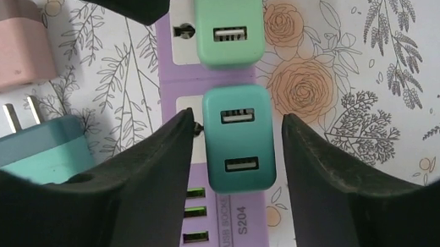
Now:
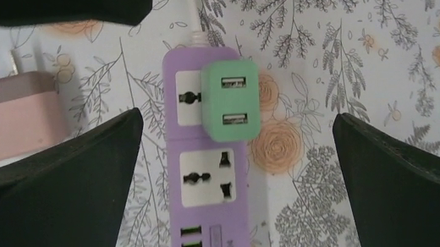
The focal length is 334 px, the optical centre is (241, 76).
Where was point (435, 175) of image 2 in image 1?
on the gripper
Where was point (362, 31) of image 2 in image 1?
out of view
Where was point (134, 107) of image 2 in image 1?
[132, 43]
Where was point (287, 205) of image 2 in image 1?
hidden
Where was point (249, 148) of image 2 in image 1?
[268, 92]
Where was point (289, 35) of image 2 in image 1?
out of view
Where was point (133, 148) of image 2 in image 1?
on the gripper
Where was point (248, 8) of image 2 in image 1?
out of view
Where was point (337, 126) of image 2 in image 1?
on the gripper
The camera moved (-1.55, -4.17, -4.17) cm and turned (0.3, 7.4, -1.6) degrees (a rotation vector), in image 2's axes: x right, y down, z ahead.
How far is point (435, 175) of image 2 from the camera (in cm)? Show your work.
Match in image 1: it moves with the camera, so can't triangulate
Estimated depth ≈ 7.8 cm
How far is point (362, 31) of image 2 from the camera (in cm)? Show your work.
Match in image 1: out of view, so can't triangulate
Estimated depth ≈ 26.4 cm
